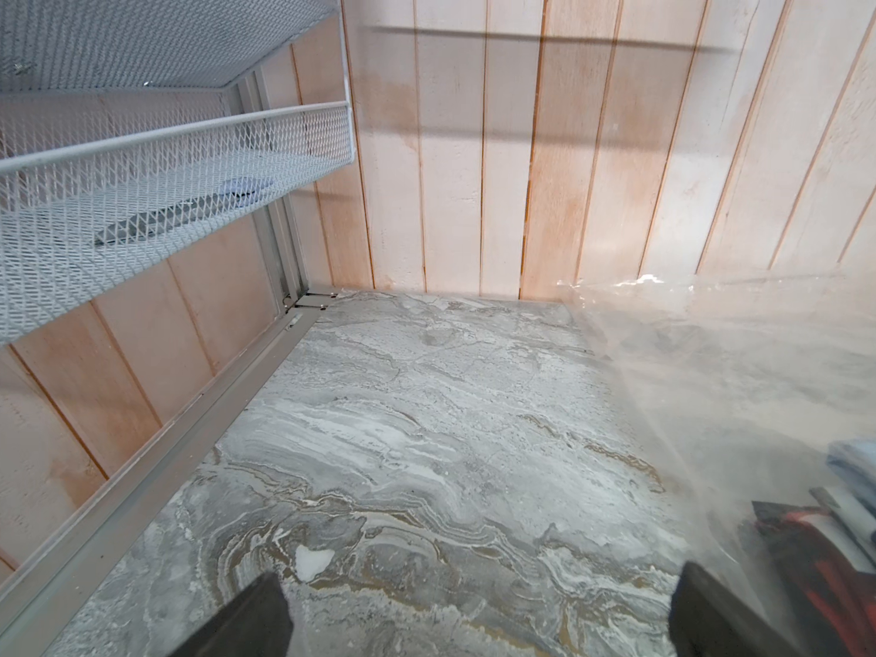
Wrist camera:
Input: What is the projected distance from the fingertips to the bag at pixel (x=778, y=378) along the approach direction? [m] Just the number.
Output: 0.236
Input: Give the lateral move that would center the gripper on the bag at pixel (x=778, y=378). [m] Just the number. Positive means left.
Output: -0.260
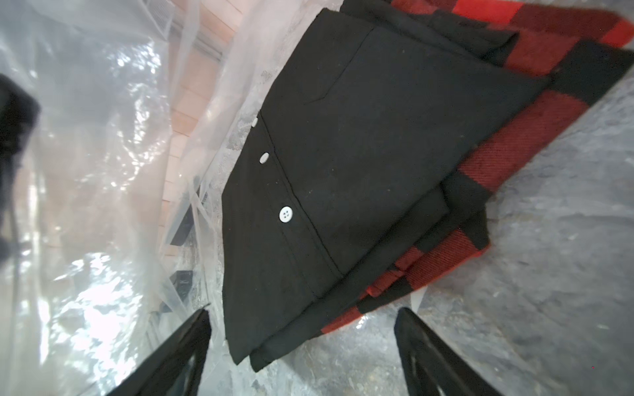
Input: What is the projected distance from the fingertips to the plaid fabric at pixel (x=514, y=144) along the approach direction? [m] Just the number.
Output: 0.040
Input: Give the lateral move that would center the gripper on the plaid fabric at pixel (x=514, y=144). [m] Just the number. Positive means left.
Output: -0.096
